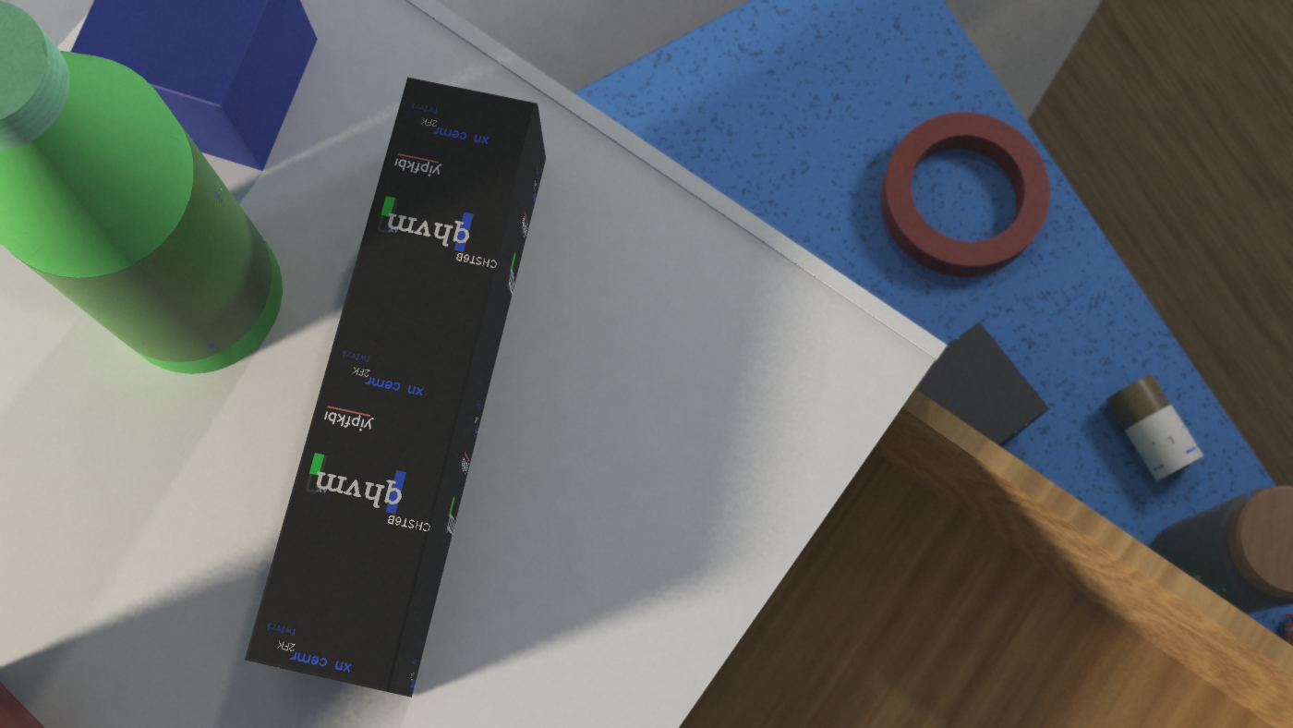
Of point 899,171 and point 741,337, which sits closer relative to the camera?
point 741,337

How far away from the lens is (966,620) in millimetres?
542

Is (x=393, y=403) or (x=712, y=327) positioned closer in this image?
(x=393, y=403)

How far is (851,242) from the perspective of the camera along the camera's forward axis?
99.1cm

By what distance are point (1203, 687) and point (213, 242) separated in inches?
14.99

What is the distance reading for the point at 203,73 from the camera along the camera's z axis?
17.35 inches

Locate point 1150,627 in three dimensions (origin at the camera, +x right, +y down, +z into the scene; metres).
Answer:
(0.181, 0.095, 0.525)

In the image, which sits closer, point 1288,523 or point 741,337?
point 741,337

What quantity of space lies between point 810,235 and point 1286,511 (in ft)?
1.148

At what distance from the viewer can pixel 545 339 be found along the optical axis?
0.473 metres

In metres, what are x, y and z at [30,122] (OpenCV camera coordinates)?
(-0.134, -0.053, 0.320)

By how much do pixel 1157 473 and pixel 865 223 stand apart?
0.819 feet

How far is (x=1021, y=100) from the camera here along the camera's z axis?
79.35 inches

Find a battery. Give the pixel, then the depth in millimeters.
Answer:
[1154, 428], 927 millimeters

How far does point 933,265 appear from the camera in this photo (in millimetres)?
977

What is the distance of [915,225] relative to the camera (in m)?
0.969

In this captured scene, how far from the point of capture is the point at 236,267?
0.426 m

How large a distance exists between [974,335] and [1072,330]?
115mm
